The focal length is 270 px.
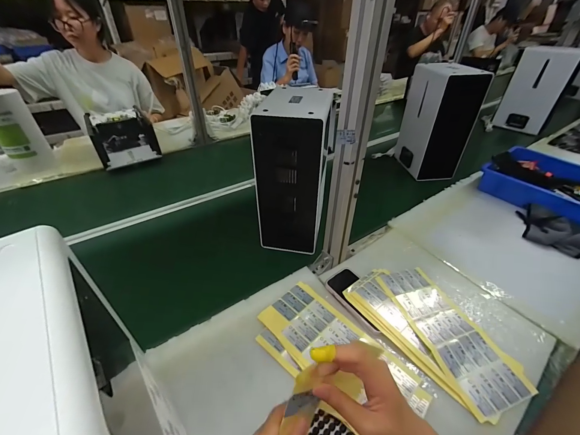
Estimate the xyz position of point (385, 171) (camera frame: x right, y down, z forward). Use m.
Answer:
(0.396, -0.190, 1.109)

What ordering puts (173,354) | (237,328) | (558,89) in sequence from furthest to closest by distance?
(558,89) > (237,328) > (173,354)

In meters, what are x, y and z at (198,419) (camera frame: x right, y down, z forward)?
(-0.140, 0.307, 0.408)

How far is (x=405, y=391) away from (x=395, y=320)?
0.395 feet

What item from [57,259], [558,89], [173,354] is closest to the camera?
[57,259]

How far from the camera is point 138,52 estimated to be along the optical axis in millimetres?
2005

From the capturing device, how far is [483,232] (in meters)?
0.914

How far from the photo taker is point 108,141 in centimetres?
109.2

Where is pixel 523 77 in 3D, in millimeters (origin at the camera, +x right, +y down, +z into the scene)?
(1110, -663, 1273)

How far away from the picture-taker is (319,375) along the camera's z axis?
26.7cm

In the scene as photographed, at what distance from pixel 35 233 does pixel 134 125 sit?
1128mm

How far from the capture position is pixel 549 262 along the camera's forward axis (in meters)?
0.692

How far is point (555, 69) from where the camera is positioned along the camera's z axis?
1.168 meters

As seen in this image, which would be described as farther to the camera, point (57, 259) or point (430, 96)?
point (430, 96)

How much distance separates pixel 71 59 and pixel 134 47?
0.909 m

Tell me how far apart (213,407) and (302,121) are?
497 mm

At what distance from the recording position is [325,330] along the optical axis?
1.663 feet

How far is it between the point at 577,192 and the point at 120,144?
165.7cm

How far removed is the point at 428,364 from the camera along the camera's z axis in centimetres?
45.9

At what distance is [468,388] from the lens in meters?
0.433

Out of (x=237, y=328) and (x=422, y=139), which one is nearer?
(x=237, y=328)

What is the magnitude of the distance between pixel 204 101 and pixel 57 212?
1672 millimetres

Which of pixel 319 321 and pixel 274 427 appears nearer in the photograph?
pixel 274 427
